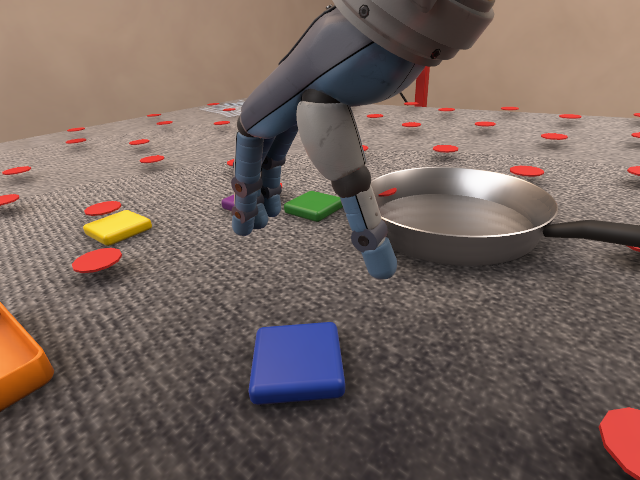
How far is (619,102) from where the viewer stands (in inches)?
76.62

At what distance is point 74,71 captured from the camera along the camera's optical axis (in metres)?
1.468

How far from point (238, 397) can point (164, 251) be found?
0.890 ft

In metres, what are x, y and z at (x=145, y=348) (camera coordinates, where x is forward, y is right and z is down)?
(0.324, -0.154, 0.096)

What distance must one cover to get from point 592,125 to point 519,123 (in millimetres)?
174

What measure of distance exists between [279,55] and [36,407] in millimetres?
2396

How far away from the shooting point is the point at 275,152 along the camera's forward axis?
230mm

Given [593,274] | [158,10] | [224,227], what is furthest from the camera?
[158,10]

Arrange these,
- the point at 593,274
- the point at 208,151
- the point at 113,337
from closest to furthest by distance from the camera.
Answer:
the point at 113,337
the point at 593,274
the point at 208,151

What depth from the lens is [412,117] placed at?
1.204 m

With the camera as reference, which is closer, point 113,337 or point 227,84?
point 113,337

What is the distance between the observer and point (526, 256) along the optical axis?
16.71 inches

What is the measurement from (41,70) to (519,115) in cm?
171.4

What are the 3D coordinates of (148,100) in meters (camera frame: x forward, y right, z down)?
(1.727, -0.810, -0.659)

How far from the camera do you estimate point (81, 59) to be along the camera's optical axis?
1.476 meters

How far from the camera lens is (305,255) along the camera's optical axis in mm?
452

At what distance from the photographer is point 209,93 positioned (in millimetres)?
1973

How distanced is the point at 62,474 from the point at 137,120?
146.7 cm

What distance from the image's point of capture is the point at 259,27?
212.3 cm

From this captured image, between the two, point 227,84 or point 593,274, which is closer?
point 593,274

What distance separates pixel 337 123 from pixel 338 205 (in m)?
0.404

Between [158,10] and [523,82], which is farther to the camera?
[523,82]

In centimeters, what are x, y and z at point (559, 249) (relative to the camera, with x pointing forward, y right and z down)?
(43.4, 28.4, 1.1)
